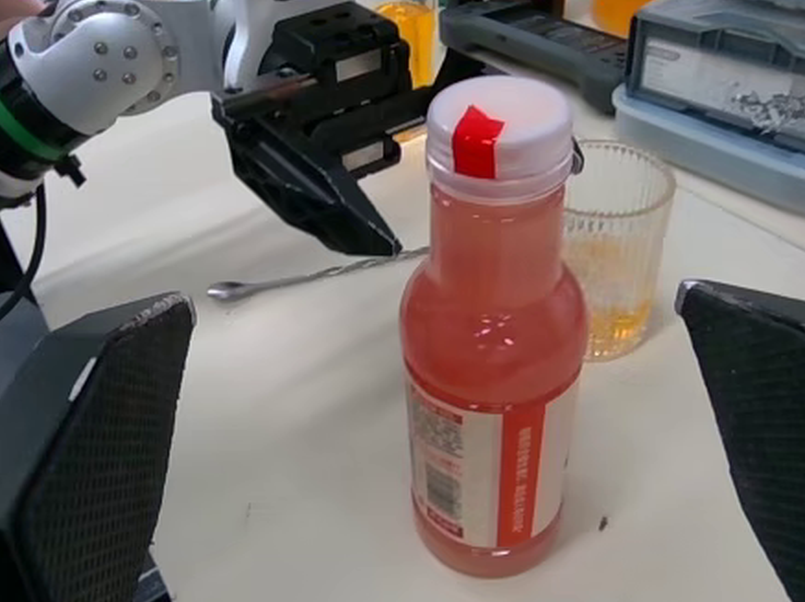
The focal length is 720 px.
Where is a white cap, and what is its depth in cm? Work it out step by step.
Position in the image: (498, 129)
Edge pixels: (428, 139), (571, 139)
Apparent size = 571 − 428 = 143 px
True size ≈ 3.6 cm
Depth = focal length × true size ÷ apparent size = 720 × 3.6 ÷ 143 = 18.1 cm
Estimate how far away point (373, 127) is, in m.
0.296
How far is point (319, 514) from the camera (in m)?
0.307
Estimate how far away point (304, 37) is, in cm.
27.2
